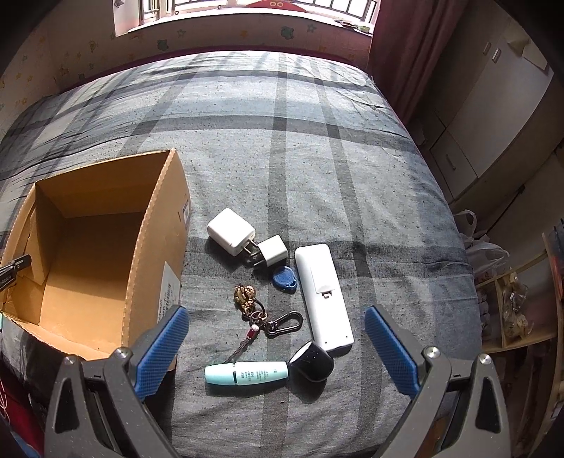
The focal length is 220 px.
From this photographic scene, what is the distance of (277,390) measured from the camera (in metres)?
0.20

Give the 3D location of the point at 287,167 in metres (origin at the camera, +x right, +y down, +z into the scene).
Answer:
(0.015, -0.129, 0.352)

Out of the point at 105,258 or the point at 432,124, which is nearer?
the point at 105,258

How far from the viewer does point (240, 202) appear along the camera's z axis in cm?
31.3

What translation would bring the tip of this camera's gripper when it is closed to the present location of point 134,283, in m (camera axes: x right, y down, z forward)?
(-0.105, -0.009, 0.000)

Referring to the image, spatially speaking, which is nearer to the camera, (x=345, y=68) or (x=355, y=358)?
(x=355, y=358)

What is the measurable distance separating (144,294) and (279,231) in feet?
0.64

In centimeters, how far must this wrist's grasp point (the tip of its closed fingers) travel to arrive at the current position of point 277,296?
13.4

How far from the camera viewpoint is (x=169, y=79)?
19.11 inches

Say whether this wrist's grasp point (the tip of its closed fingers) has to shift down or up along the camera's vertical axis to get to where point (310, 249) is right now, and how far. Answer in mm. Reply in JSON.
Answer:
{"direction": "up", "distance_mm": 30}

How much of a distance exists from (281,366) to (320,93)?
0.65 metres

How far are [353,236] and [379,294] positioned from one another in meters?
0.09

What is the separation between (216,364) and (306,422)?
12.6 centimetres

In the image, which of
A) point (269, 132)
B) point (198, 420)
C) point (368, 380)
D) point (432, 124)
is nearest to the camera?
point (198, 420)

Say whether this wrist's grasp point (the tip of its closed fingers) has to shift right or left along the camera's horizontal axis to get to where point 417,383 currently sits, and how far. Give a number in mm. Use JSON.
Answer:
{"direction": "right", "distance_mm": 51}

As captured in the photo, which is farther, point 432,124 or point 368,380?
point 432,124

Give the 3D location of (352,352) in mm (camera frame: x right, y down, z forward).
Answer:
(90, 133, 232)

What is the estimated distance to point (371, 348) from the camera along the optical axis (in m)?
0.23

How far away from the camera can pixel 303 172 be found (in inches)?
13.78

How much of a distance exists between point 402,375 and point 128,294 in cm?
16.9

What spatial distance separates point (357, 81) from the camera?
57.3 centimetres

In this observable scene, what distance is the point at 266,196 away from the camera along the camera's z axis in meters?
0.32

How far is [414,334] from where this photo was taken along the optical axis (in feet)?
0.79

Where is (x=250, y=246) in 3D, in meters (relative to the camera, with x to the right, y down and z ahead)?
(-0.038, 0.003, 0.287)

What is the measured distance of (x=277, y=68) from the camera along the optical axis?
0.55 meters

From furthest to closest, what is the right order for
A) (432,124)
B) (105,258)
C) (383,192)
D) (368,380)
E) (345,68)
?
(432,124) → (345,68) → (383,192) → (105,258) → (368,380)

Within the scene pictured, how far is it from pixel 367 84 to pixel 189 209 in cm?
74.3
